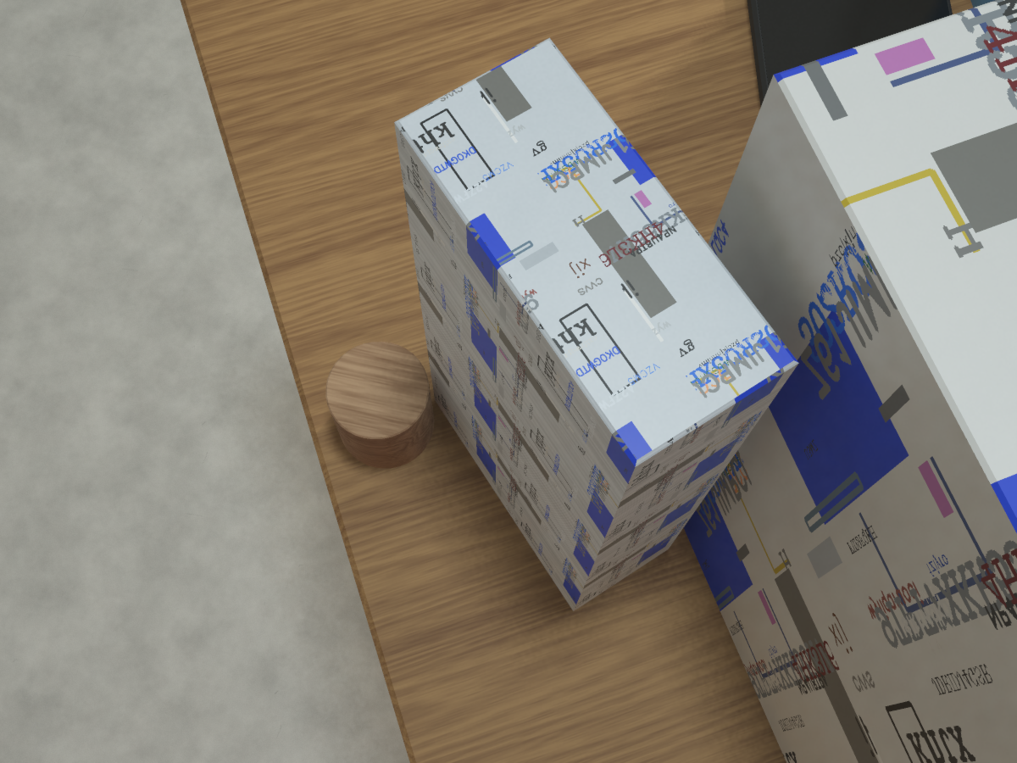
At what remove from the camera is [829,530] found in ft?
0.86

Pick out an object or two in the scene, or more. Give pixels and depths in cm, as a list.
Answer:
- cylinder (380, 403): 37.2 cm

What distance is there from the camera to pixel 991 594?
199mm

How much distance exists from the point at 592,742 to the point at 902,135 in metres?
0.23

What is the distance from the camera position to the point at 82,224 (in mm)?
1363

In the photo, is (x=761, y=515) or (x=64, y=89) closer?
(x=761, y=515)

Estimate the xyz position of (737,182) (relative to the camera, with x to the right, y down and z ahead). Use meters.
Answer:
(0.047, -0.041, 0.244)

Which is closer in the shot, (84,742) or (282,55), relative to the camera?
(282,55)

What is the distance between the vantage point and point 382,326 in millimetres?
419

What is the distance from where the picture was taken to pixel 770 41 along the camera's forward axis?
450 millimetres

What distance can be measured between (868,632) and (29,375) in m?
1.20

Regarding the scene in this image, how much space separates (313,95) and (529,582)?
0.20 metres

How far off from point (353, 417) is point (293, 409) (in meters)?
0.94

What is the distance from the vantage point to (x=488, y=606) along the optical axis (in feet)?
1.27

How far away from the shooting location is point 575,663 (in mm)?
382

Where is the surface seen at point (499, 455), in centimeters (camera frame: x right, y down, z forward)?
(-0.3, 2.2, 35.0)

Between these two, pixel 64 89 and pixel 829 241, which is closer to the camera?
pixel 829 241

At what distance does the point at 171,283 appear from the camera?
1340mm
